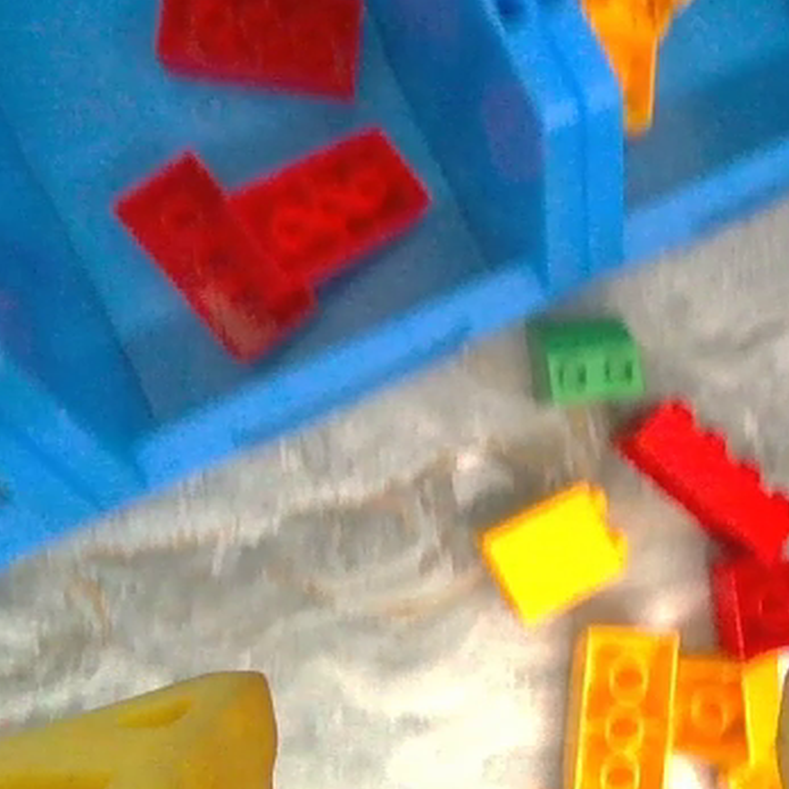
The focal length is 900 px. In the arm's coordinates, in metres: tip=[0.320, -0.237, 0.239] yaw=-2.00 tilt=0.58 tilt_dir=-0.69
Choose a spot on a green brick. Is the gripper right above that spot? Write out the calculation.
Green brick: pixel (583, 360)
Going straight down, the gripper lands at: (418, 557)
Offset right in the picture ≈ 0.052 m
Offset up in the picture ≈ 0.066 m
Picture right, in the arm's axes = (cos(yaw), sin(yaw)) = (cos(-2.00), sin(-2.00)) = (-0.416, -0.909)
Picture up, in the arm's axes = (-sin(yaw), cos(yaw)) = (0.909, -0.416)
Move = offset right × picture right + offset up × picture up = 0.052 × (-0.416, -0.909) + 0.066 × (0.909, -0.416) = (0.038, -0.075) m
Goal = tip + move = (0.320, -0.237) + (0.038, -0.075) = (0.358, -0.312) m
Distance to move = √(0.038² + (-0.075)²) = 0.084 m
Lined up (within 0.02 m)? 0.084 ≥ 0.02, so no
